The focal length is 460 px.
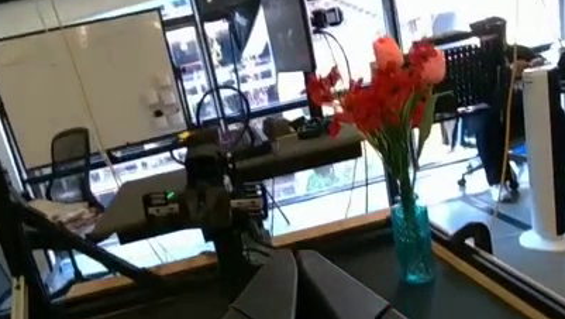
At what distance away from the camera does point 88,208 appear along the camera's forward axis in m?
2.623

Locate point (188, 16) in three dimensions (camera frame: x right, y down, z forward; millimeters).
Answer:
(-730, -1094, 3569)

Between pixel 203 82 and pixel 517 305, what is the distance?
3.212 m

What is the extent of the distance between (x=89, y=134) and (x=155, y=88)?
558mm

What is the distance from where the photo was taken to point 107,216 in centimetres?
125.8

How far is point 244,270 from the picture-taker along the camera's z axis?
0.832 metres

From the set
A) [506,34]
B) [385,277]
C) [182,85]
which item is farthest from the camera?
[182,85]

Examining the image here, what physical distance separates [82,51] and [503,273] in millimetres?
3128

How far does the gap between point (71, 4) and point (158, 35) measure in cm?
77.4

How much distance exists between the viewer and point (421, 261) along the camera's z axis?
697 mm

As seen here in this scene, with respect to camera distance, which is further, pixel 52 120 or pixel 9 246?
pixel 52 120

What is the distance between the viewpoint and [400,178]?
26.51 inches

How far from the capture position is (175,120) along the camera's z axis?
3269 mm

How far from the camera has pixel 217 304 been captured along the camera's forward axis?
75.1cm

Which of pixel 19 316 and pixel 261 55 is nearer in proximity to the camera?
pixel 19 316

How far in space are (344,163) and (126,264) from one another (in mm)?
667

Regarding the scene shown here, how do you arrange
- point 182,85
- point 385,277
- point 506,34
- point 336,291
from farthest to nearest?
point 182,85, point 506,34, point 385,277, point 336,291

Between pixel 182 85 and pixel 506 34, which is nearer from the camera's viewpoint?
pixel 506 34

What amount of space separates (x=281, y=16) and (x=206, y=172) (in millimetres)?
870

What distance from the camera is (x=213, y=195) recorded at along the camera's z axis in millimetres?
651

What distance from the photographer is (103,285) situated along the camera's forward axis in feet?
2.884

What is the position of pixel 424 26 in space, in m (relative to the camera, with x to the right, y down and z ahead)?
(1.153, -1.078, 3.873)

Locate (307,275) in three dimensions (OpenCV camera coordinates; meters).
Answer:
(0.005, 0.023, 0.088)
